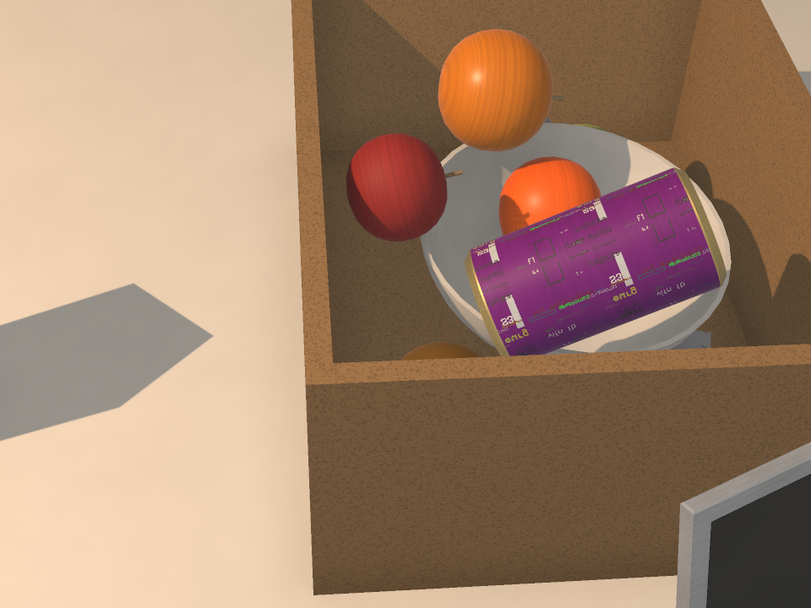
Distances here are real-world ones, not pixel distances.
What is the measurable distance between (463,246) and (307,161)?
0.504 feet

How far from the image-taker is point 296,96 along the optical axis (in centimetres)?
74.4

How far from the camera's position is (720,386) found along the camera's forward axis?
24.06 inches

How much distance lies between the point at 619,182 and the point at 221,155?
12.19 inches

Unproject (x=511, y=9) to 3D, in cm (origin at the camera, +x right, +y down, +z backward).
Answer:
(7.4, -20.5, -90.8)

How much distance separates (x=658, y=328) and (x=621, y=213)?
0.159 m

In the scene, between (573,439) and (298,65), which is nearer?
(573,439)

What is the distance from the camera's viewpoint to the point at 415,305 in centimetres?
86.4

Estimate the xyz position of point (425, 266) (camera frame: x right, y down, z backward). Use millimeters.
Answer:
(14, -26, -892)

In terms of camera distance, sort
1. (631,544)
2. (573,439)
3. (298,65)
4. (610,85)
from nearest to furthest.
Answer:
(573,439) → (631,544) → (298,65) → (610,85)

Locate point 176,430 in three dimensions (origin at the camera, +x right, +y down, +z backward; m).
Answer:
(-0.138, 0.076, -0.785)

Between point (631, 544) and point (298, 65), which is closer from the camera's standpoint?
point (631, 544)

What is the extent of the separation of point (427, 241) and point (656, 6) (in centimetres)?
27.5

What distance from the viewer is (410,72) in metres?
0.937

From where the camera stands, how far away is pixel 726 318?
2.834 ft

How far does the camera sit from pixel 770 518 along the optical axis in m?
0.524

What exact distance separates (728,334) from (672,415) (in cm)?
24.7

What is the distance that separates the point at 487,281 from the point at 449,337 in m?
0.189

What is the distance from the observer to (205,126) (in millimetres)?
1002

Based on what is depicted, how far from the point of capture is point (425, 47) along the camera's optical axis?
3.030ft

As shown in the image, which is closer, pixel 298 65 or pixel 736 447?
pixel 736 447

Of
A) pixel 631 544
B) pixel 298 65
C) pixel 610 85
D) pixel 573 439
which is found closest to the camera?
pixel 573 439

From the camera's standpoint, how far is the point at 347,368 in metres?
0.594
